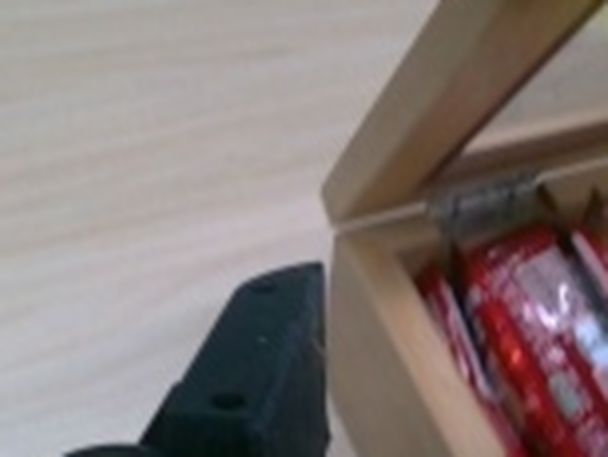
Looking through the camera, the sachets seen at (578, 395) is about 212 mm away.
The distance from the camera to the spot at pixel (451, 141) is 205 mm.
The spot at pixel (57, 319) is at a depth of 307 mm.
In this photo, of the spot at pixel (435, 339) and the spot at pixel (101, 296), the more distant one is the spot at pixel (101, 296).
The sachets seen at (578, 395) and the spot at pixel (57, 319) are 180 mm apart.
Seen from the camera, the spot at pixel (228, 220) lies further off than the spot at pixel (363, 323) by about 105 mm.
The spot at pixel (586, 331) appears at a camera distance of 220 mm.
